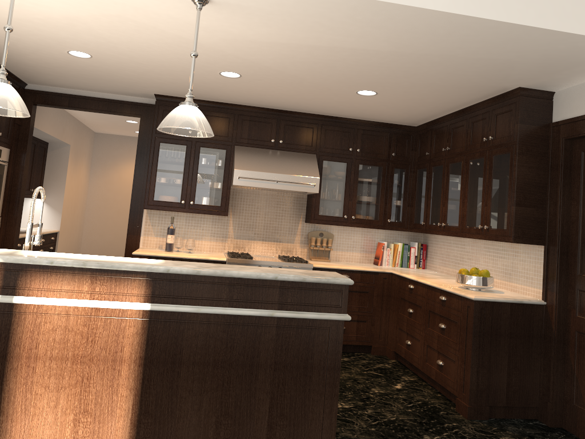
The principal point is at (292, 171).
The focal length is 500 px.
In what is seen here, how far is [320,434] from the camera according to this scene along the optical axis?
2577 mm

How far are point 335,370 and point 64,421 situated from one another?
4.35ft

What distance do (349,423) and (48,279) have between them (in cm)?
228

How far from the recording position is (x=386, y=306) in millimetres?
5480

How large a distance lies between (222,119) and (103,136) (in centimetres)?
431

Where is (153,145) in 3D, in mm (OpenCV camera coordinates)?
(-1500, -285, 5463)

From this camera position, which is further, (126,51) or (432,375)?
(432,375)

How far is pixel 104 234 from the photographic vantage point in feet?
29.3

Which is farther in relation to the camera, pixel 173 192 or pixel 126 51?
pixel 173 192

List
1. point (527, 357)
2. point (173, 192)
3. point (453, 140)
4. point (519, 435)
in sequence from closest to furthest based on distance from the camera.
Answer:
1. point (519, 435)
2. point (527, 357)
3. point (453, 140)
4. point (173, 192)

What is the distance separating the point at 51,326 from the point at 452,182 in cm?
386

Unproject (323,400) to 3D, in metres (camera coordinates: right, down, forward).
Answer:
(0.16, 1.18, 2.59)

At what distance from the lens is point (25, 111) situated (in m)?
2.68

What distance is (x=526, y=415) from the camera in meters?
3.90

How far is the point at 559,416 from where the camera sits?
3784 millimetres

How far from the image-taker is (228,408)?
8.24 ft

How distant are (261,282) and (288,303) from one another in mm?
179

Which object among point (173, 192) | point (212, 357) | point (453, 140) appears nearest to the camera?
point (212, 357)

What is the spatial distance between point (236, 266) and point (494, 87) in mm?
2673

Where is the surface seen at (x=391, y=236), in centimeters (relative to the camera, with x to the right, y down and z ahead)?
(121, 79, 619)

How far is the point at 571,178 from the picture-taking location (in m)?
3.95

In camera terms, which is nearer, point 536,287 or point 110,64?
point 536,287

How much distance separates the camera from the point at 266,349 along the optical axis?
2.57 m
